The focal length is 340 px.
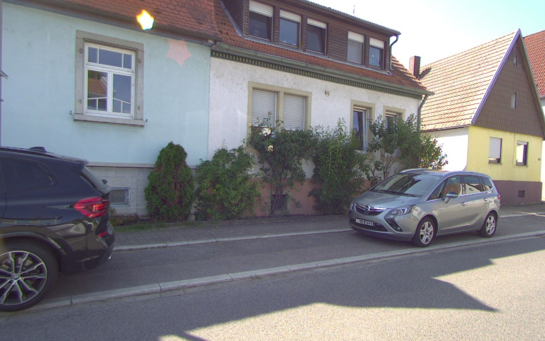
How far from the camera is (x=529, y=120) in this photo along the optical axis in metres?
18.3

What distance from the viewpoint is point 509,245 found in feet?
25.0

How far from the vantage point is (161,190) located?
7.78 m

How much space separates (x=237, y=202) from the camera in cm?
884

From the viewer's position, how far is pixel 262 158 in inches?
380

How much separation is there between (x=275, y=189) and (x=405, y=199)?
161 inches

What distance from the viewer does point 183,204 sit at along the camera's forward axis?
8.24 m

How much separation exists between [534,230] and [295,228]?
7.33 metres

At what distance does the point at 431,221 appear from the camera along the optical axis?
293 inches

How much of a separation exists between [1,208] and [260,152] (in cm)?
678

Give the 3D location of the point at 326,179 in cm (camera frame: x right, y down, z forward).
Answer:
(165, 27, 1029)

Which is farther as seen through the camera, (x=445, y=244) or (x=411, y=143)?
(x=411, y=143)

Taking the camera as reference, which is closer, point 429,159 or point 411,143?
point 411,143

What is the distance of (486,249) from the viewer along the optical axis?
7206 millimetres

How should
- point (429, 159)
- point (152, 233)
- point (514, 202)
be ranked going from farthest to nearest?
point (514, 202), point (429, 159), point (152, 233)

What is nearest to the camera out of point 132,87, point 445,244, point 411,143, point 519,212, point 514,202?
point 445,244

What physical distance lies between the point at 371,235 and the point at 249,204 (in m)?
3.31

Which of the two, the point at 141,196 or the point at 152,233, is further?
the point at 141,196

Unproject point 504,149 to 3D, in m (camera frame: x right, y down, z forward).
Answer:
(11.79, -1.01, 17.23)

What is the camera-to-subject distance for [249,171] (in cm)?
986

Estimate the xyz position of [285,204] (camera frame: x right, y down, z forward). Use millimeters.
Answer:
(399, 1034, 10457)

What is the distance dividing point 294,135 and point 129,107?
178 inches

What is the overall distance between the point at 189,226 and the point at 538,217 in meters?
12.4
